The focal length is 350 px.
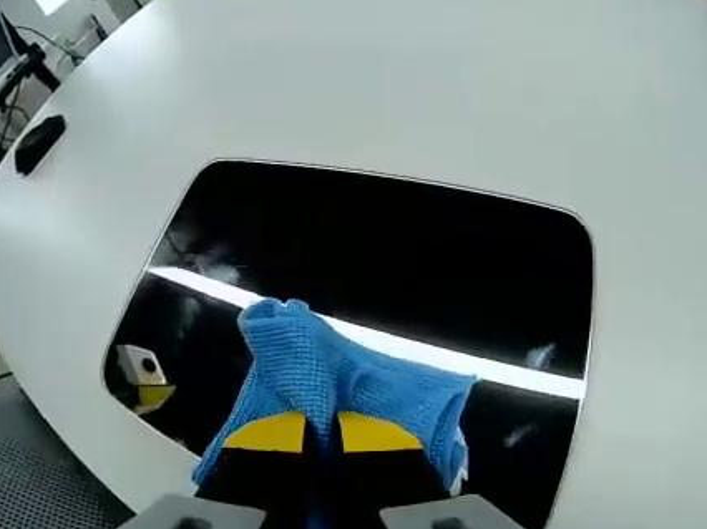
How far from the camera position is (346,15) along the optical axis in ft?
0.933

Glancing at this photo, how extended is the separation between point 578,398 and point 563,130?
157 millimetres

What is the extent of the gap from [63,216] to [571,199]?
1.255 ft

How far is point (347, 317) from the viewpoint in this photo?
0.487ft

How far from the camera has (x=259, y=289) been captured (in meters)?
0.162

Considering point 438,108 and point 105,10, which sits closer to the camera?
point 438,108

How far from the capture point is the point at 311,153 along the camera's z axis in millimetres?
200

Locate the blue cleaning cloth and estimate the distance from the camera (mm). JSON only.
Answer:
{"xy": [334, 372], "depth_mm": 107}

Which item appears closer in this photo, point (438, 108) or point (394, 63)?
point (438, 108)

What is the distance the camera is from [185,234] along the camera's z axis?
0.186 meters

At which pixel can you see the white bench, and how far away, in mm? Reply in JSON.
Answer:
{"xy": [450, 53], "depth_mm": 228}

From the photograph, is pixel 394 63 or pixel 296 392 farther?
pixel 394 63

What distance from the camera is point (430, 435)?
10.1 cm

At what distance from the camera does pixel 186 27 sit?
1.220 feet

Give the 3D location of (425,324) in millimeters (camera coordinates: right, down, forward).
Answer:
(30, 25, 142)

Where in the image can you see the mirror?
(392,277)

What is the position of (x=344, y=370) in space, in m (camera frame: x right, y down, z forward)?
(-0.002, 0.035, 0.110)

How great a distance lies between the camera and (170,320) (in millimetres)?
163

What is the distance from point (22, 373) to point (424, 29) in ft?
1.443

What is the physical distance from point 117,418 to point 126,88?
0.379 metres
